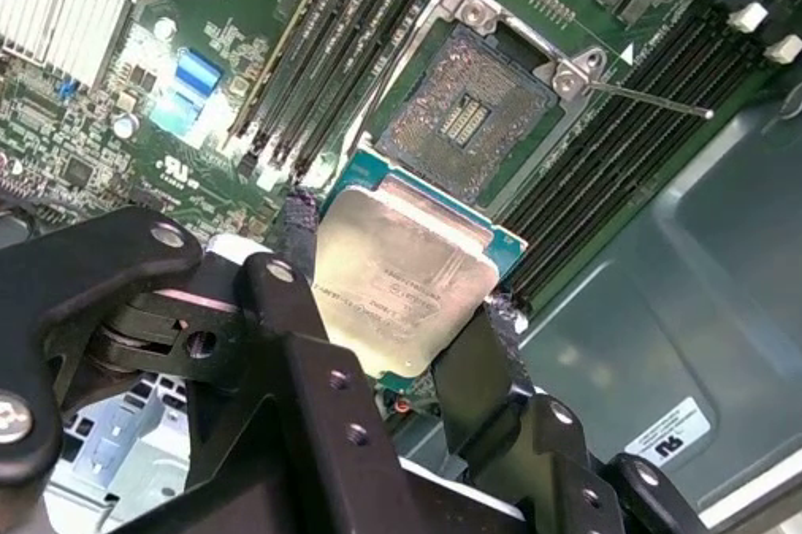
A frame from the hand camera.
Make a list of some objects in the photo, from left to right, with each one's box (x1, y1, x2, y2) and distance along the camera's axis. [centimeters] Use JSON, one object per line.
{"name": "metal CPU socket", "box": [314, 173, 525, 379], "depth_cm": 14.7}
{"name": "metal CPU socket", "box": [377, 27, 558, 204], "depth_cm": 25.6}
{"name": "black RAM slot", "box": [504, 3, 761, 299], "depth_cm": 24.3}

